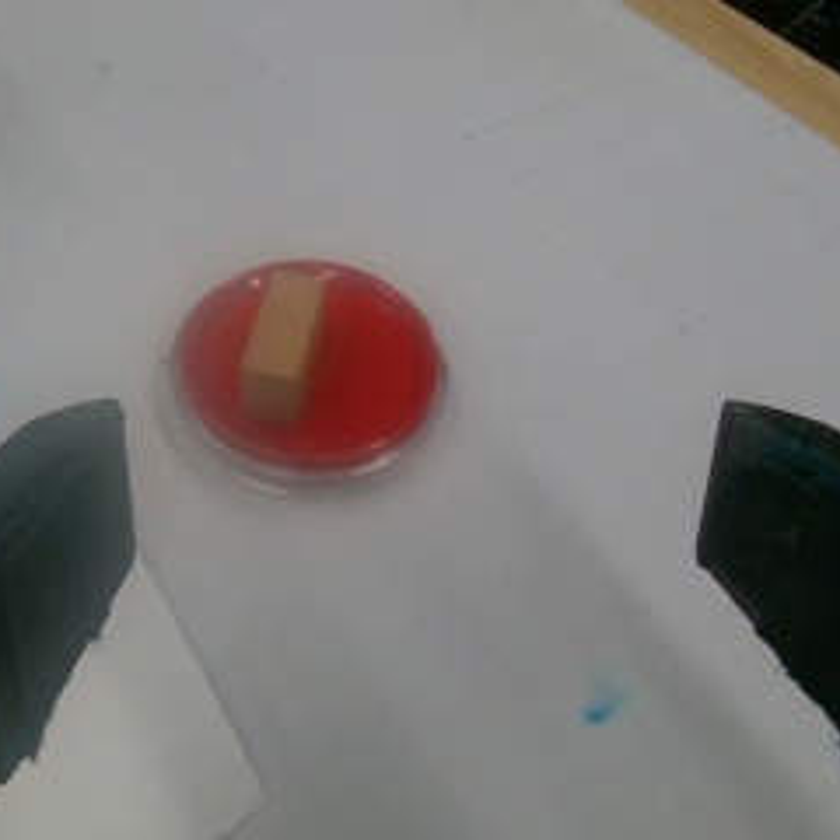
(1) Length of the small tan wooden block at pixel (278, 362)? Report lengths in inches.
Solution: 1.6 inches
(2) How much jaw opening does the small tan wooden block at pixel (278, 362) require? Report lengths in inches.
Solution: 0.7 inches
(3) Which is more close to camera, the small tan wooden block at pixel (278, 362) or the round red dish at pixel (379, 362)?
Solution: The small tan wooden block
